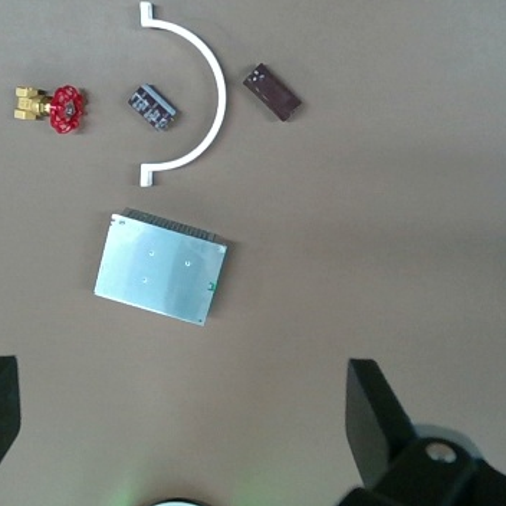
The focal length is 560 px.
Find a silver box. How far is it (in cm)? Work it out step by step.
Location: (160, 265)
Edge pixels: (105, 249), (217, 282)
Apparent span = √((217 - 105)² + (282 - 249)²) = 117 px
True span ≈ 13.0 cm
Depth = focal length · true span / apparent span = 560 · 13.0 / 117 = 62.2 cm
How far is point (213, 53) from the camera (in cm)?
61.0
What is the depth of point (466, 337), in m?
0.649
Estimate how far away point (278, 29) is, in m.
0.601
